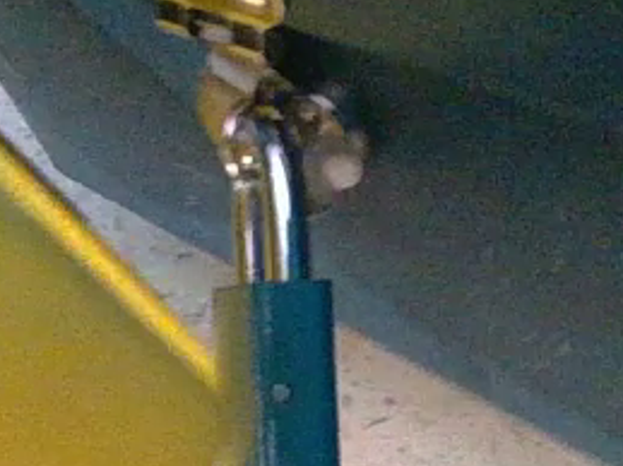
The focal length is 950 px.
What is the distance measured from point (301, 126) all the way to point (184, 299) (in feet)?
0.321

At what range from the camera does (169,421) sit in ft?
0.222

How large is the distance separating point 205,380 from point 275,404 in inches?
0.72

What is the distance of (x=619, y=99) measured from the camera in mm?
67

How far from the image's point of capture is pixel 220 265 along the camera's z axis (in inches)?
7.19

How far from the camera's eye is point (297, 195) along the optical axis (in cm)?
8.8

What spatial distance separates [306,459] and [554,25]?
44 millimetres

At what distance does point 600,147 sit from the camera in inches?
3.06

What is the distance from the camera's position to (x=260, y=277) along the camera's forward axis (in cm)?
8.9

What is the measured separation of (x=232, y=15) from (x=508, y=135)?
0.029m

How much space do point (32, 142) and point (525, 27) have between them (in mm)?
176

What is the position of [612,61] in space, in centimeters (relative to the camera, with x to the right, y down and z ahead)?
(2.1, -1.2, 6.5)

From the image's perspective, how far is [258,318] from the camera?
0.290 ft

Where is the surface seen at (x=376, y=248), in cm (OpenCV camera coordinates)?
(0.8, 0.2, 12.2)

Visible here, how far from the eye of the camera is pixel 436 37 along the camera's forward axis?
0.250 feet

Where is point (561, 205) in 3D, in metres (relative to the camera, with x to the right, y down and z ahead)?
(0.023, -0.003, 0.088)

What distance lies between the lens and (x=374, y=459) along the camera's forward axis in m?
0.151
